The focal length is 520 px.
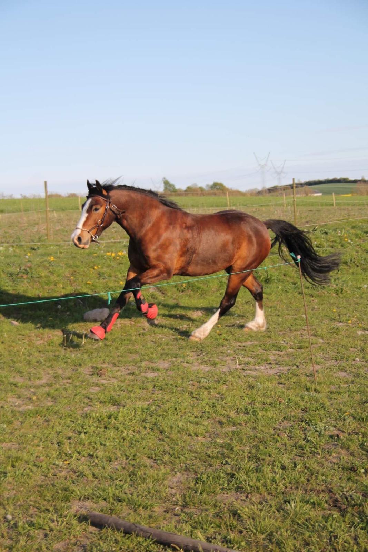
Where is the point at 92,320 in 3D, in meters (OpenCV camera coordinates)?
(-1.60, 0.77, 9.09)

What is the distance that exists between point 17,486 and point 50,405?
1577 mm

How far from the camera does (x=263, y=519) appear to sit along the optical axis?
3438 mm

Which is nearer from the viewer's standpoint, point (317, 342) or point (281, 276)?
point (317, 342)

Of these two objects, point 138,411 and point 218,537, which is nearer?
point 218,537

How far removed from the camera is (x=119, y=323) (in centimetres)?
895

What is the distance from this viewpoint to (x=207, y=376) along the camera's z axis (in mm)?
6316

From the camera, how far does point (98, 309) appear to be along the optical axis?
926cm

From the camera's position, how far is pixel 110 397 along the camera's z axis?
18.4 feet

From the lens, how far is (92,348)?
25.0 ft

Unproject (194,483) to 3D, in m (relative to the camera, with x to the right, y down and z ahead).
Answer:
(0.08, 1.55, 3.92)

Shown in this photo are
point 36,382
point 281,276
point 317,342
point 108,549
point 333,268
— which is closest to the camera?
point 108,549

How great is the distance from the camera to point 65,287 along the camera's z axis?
10609 millimetres

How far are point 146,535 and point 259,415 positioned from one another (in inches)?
82.0

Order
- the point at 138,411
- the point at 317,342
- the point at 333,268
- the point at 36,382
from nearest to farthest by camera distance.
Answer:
1. the point at 138,411
2. the point at 36,382
3. the point at 317,342
4. the point at 333,268

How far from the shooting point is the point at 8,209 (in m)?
34.9

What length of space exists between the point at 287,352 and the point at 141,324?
2723 millimetres

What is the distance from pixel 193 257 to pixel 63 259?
15.3 ft

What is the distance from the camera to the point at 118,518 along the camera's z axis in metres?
3.34

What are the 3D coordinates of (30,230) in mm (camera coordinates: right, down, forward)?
(-5344, -1579, 18188)

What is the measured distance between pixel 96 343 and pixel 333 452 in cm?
437

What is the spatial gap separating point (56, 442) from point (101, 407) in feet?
2.73

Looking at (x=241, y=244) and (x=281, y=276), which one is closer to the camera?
(x=241, y=244)
